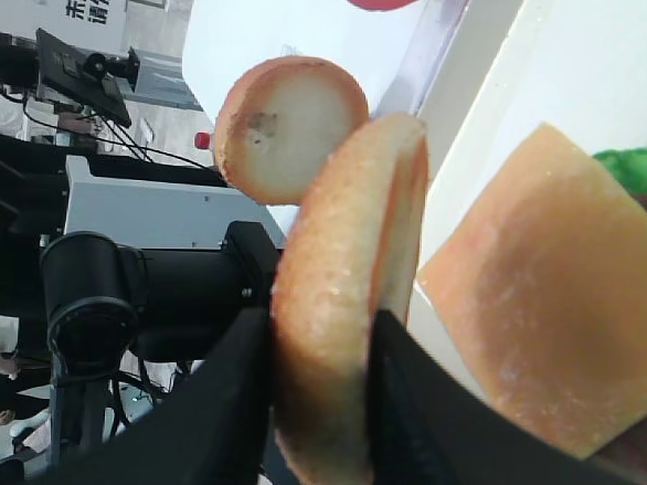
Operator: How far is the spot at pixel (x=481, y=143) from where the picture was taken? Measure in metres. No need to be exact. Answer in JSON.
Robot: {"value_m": 0.27}
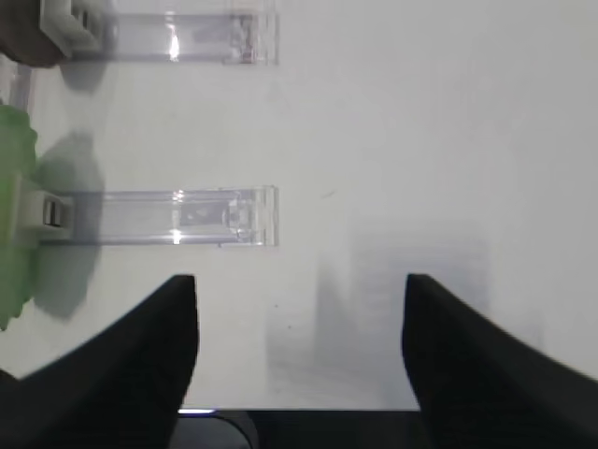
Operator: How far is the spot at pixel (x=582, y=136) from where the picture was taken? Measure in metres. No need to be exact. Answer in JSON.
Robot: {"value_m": 0.31}
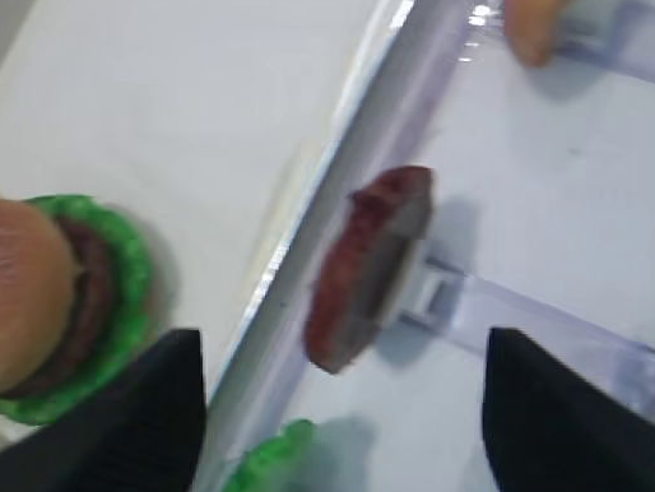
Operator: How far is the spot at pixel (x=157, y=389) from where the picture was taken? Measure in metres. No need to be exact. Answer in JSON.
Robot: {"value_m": 0.10}
